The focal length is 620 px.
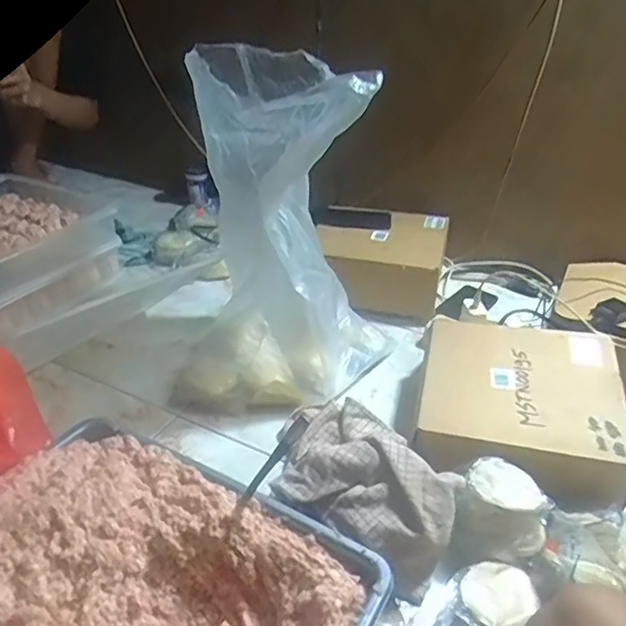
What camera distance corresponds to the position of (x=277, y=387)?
906mm

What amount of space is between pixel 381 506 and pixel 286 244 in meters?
0.344

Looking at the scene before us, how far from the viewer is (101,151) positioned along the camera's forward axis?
1.700 metres

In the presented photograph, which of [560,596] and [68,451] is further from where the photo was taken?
[68,451]

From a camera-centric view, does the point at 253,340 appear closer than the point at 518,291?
Yes

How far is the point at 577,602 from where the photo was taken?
0.531 metres

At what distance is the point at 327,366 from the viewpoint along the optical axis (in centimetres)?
91.4

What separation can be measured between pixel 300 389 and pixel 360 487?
0.886ft

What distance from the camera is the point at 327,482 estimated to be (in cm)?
71.0

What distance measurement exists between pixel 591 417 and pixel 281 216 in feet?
1.517

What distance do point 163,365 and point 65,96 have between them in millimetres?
869

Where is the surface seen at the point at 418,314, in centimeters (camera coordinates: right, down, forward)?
(20.0, 0.2, 116.9)

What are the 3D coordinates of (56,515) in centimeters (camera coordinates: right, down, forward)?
(-23.2, 18.3, 55.8)

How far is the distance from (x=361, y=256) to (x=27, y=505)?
0.721m

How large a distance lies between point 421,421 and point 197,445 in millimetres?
316

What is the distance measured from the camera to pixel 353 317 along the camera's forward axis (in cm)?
99.8

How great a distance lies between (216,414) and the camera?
899 millimetres

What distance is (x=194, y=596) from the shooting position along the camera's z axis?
0.567 metres

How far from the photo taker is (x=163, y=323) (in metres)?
1.144

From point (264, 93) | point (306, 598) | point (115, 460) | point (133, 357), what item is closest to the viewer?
point (306, 598)

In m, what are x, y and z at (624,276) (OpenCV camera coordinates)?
(0.552, -0.065, 1.091)

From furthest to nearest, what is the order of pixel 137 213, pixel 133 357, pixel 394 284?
pixel 137 213
pixel 394 284
pixel 133 357

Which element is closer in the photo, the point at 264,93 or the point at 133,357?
the point at 264,93
